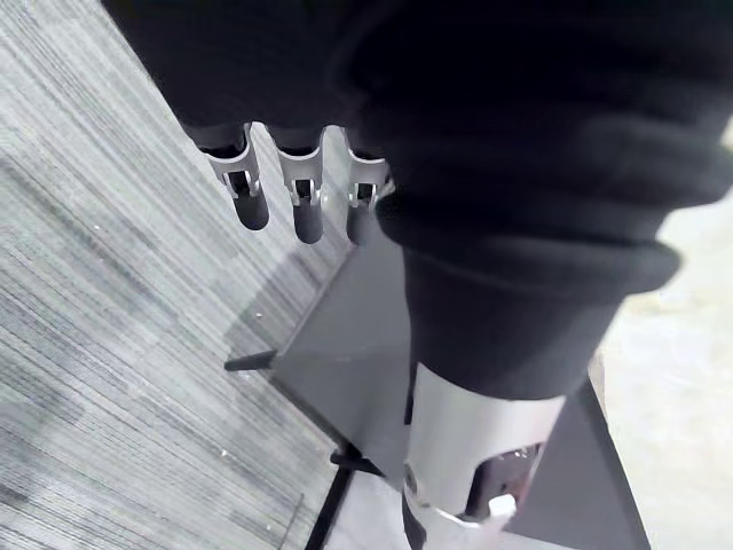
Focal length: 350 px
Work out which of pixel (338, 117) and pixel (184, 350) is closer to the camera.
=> Pixel (338, 117).
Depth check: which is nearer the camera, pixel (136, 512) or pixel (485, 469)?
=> Pixel (485, 469).
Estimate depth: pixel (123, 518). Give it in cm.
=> Around 52.4 cm.
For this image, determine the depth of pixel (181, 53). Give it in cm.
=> Around 6.7 cm.
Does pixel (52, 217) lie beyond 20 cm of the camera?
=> Yes.
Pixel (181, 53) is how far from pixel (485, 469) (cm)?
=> Around 9.9 cm.
